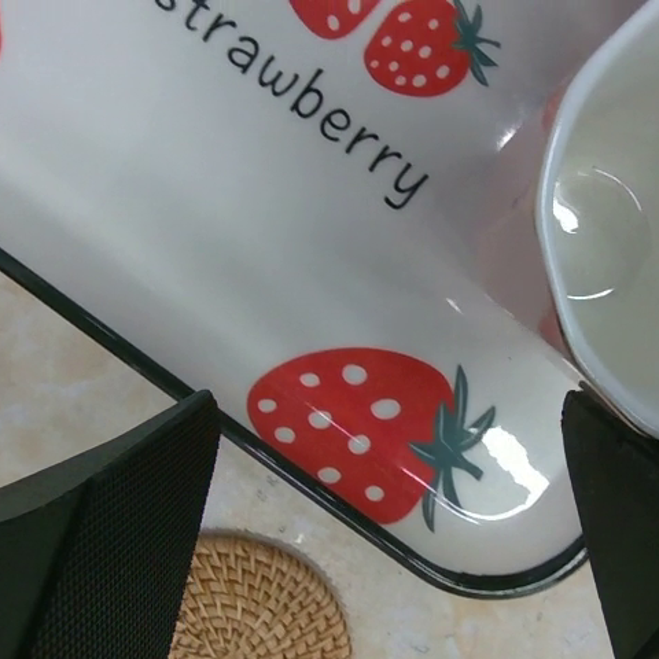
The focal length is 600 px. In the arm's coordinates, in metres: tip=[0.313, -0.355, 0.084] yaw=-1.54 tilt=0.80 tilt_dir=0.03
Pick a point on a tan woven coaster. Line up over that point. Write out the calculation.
Tan woven coaster: at (261, 607)
Where the gripper would land: (389, 372)
Error right in the picture ≈ -0.048 m
Error up in the picture ≈ -0.089 m
Picture right, in the arm's axes = (cos(yaw), sin(yaw)) = (cos(-1.54), sin(-1.54)) = (0.031, -1.000)
Picture up, in the arm's axes = (-sin(yaw), cos(yaw)) = (1.000, 0.031)
Move = error right · picture right + error up · picture up = -0.048 · (0.031, -1.000) + (-0.089) · (1.000, 0.031) = (-0.090, 0.045) m
New position = tip + move = (0.313, -0.355) + (-0.090, 0.045) = (0.223, -0.310) m
Distance to move = √((-0.090)² + 0.045²) = 0.101 m
Lined up to begin with (within 0.02 m)? 0.101 ≥ 0.02, so no
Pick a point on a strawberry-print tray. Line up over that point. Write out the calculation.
Strawberry-print tray: at (245, 191)
Where the gripper would land: (389, 372)
Error right in the picture ≈ -0.049 m
Error up in the picture ≈ 0.063 m
Picture right, in the arm's axes = (cos(yaw), sin(yaw)) = (cos(-1.54), sin(-1.54)) = (0.031, -1.000)
Picture up, in the arm's axes = (-sin(yaw), cos(yaw)) = (1.000, 0.031)
Move = error right · picture right + error up · picture up = -0.049 · (0.031, -1.000) + 0.063 · (1.000, 0.031) = (0.061, 0.051) m
New position = tip + move = (0.313, -0.355) + (0.061, 0.051) = (0.374, -0.304) m
Distance to move = √(0.061² + 0.051²) = 0.080 m
Lined up to begin with (within 0.02 m)? 0.080 ≥ 0.02, so no
